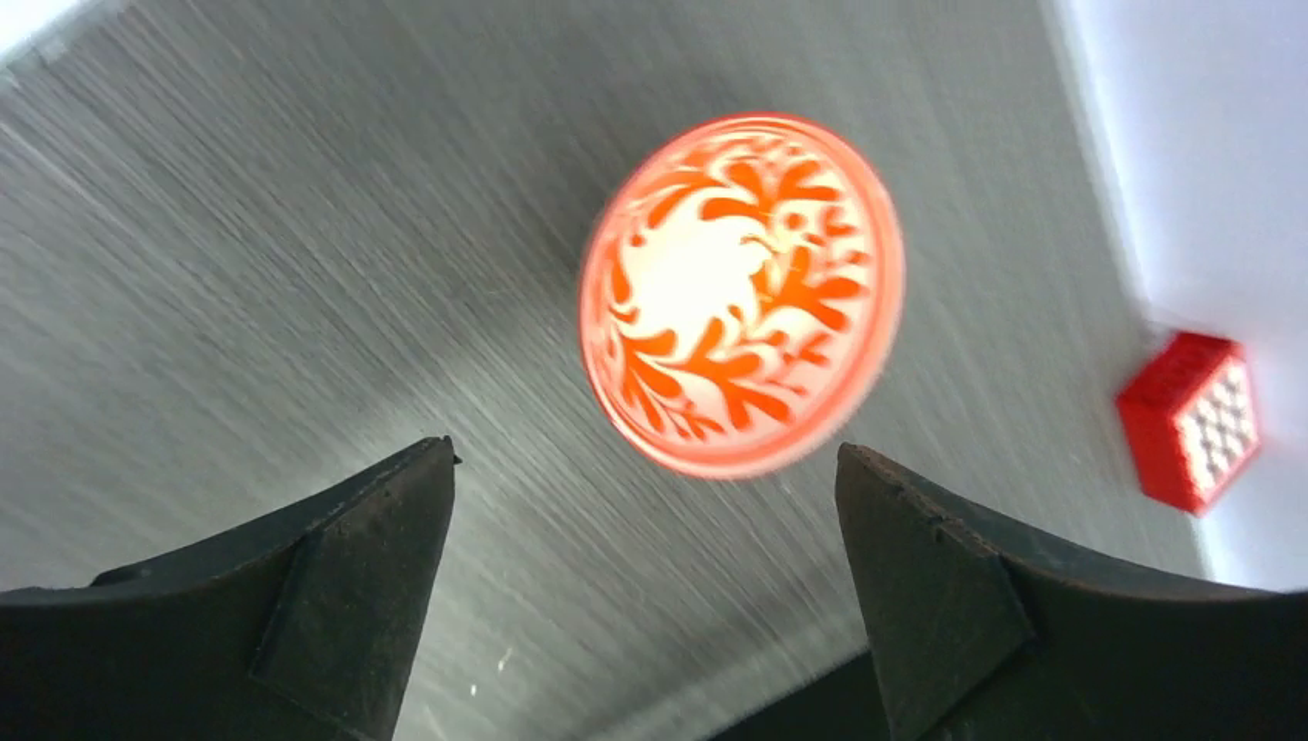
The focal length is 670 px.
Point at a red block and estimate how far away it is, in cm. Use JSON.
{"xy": [1186, 400], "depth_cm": 37.8}
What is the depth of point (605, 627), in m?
0.29
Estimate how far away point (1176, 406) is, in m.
0.38
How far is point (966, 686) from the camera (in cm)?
8.7
